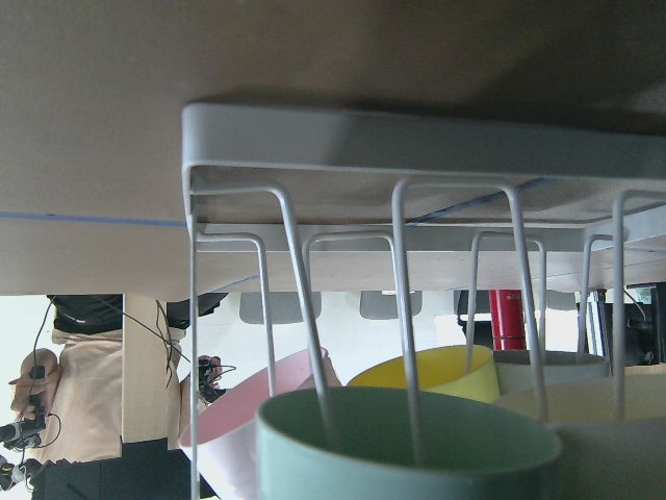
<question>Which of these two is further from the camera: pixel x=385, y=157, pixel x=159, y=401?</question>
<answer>pixel x=159, y=401</answer>
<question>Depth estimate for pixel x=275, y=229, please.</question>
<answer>0.242 metres</answer>
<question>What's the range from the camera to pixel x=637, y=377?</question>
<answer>0.173 metres</answer>
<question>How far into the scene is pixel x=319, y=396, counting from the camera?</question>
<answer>0.140 metres</answer>
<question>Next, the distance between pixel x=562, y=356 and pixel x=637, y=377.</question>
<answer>0.068 metres</answer>
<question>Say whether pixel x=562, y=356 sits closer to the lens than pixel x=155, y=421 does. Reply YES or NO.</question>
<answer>YES</answer>
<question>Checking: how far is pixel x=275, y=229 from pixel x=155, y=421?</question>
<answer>1.094 metres</answer>
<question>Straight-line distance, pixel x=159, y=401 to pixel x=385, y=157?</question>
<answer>1.214 metres</answer>
